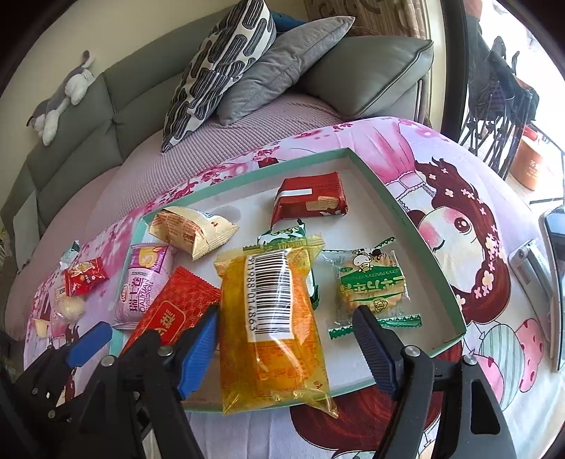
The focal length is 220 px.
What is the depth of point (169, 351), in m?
0.071
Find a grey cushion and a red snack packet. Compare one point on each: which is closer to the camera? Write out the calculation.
Grey cushion: at (242, 99), depth ≈ 38.0 cm
Red snack packet: at (314, 195), depth ≈ 20.1 cm
Depths: 20.1 < 38.0
Closer to the camera: red snack packet
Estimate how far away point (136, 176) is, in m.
0.406
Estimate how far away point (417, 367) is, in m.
0.060
